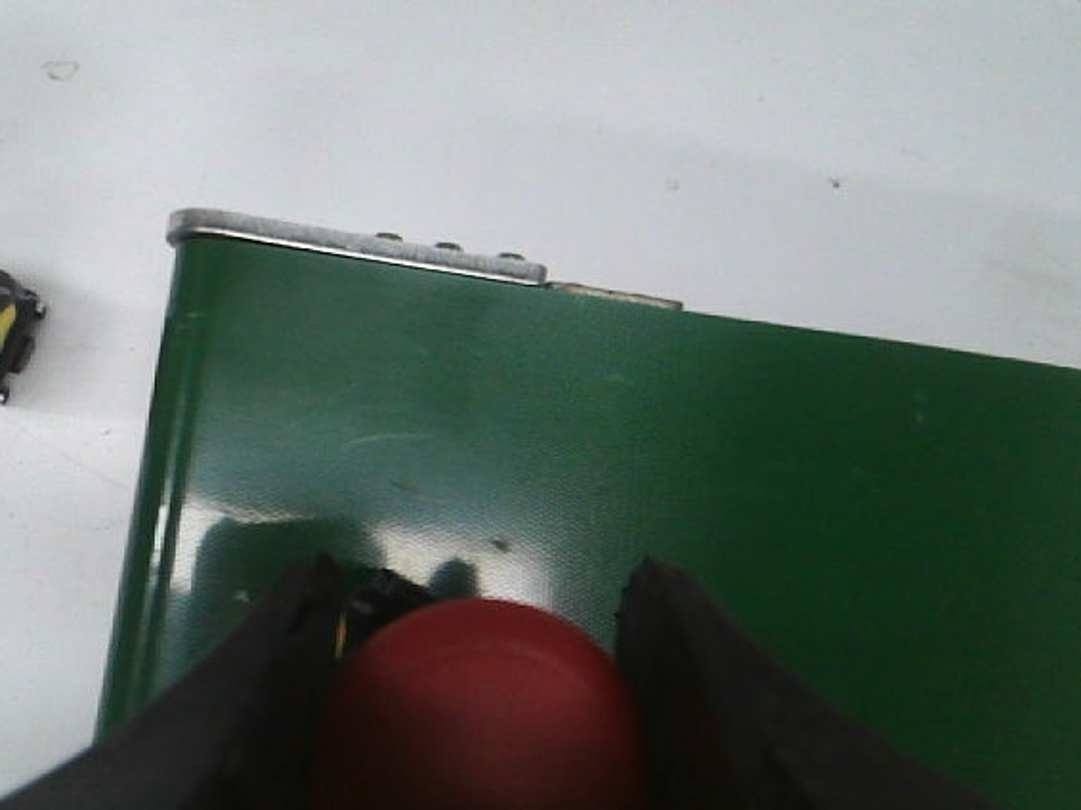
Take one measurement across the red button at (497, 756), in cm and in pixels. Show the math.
Real size ≈ 3.8 cm
Edges: (312, 756), (642, 756)
Size in the image = 642 - 312 = 330 px
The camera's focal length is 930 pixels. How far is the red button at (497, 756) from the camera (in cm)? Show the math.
Distance = focal length * real size / size in the image = 930 * 3.8 / 330 = 10.7 cm
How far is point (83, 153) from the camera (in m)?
0.262
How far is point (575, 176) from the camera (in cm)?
28.7
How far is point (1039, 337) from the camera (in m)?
0.306
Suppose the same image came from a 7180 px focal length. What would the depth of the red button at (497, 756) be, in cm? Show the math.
Distance = focal length * real size / size in the image = 7180 * 3.8 / 330 = 82.7 cm
